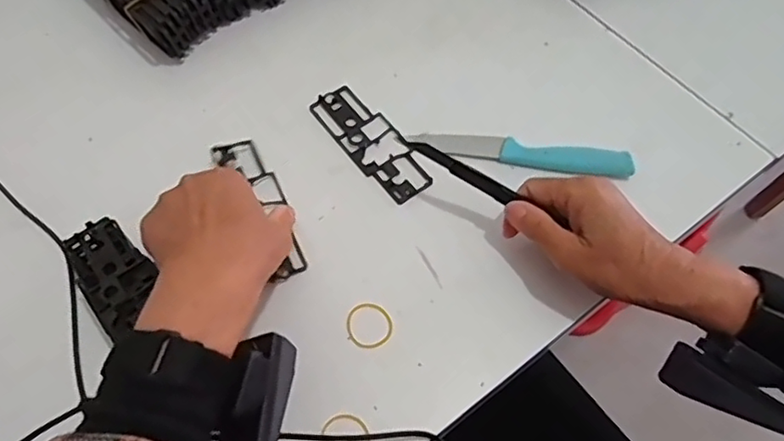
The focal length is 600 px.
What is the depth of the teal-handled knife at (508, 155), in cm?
47.4
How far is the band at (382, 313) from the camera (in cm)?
41.0
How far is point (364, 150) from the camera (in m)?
0.48
